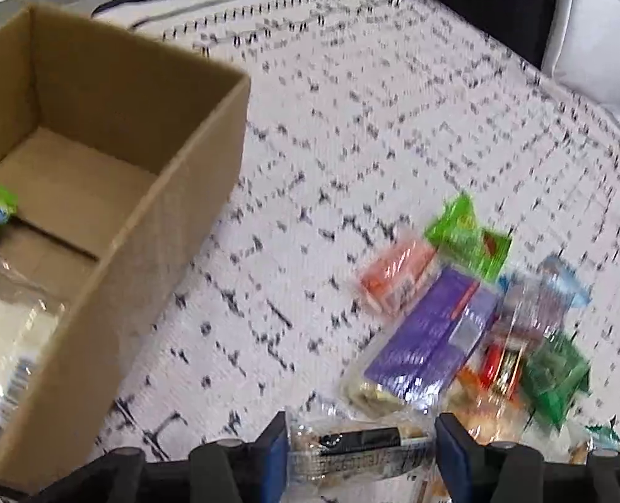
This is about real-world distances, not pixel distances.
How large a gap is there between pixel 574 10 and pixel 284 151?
0.426 m

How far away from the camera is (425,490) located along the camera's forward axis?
8.05 inches

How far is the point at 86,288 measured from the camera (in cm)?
13.1

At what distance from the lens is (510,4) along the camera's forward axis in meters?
0.484

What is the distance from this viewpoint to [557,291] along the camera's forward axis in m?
0.266

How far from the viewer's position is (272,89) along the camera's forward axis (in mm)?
353

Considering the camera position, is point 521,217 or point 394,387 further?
point 521,217

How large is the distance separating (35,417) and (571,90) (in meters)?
0.597

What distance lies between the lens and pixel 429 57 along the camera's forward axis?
45.1 centimetres

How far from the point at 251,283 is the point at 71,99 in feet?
0.525

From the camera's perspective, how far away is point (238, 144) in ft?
0.752

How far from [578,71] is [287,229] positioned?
0.439 metres

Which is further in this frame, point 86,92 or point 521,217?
point 521,217

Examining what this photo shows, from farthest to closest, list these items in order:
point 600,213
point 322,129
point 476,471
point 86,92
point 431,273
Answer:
point 600,213 > point 322,129 > point 431,273 > point 86,92 > point 476,471

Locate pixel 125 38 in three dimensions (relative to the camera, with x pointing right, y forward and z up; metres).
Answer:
(-0.097, 0.212, 0.112)

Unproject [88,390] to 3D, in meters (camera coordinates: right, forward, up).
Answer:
(-0.081, 0.150, -0.047)

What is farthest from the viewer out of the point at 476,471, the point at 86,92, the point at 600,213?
the point at 600,213

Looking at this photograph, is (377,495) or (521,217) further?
(521,217)

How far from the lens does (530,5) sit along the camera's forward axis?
0.472 m

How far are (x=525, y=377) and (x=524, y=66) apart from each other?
386mm

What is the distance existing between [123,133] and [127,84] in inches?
1.35

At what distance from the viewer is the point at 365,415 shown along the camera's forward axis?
9.02 inches

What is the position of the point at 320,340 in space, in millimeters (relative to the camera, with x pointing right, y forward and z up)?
(5, 250, -48)
